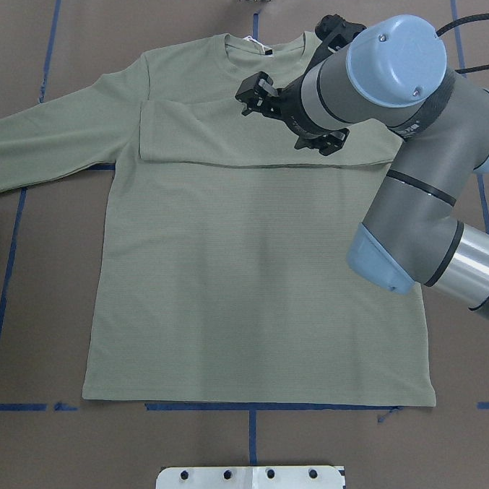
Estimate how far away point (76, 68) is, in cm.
96.9
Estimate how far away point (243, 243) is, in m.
0.836
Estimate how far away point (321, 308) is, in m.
0.810
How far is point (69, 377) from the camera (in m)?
0.767
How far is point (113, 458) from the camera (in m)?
0.730
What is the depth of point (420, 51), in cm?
43.0
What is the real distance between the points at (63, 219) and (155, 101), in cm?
27.1
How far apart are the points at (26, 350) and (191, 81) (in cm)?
54.9
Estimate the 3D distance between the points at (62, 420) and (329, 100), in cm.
59.8
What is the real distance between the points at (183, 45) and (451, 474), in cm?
86.9
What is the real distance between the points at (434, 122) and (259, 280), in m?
0.424
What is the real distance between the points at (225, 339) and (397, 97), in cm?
48.7
